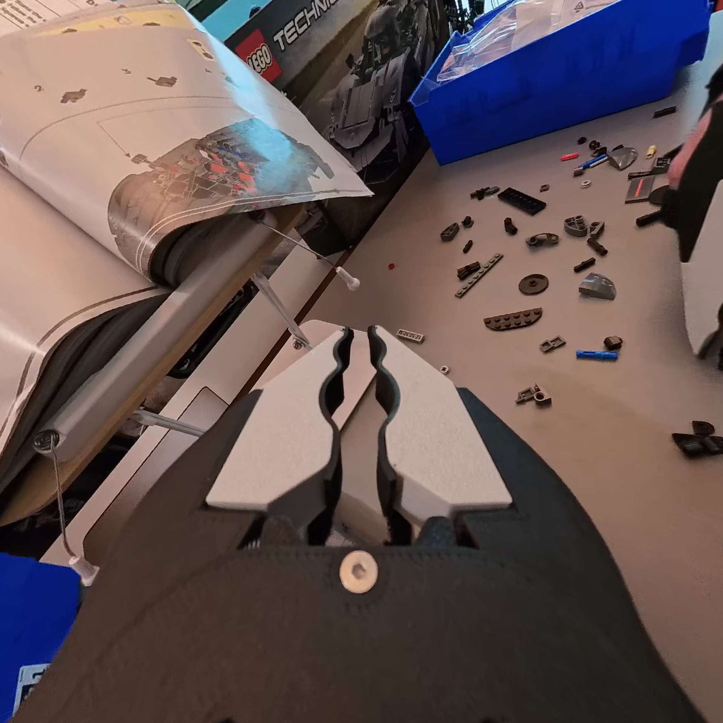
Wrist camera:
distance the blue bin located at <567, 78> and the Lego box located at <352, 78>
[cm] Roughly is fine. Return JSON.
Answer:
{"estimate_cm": 26}
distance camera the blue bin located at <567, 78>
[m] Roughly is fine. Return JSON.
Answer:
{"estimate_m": 0.34}
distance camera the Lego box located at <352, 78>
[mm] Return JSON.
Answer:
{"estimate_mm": 405}
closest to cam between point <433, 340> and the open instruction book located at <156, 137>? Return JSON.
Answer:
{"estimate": "open instruction book located at <156, 137>"}
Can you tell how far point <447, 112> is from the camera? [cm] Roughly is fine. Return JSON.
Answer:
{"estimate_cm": 41}
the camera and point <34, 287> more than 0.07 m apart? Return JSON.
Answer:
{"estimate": true}
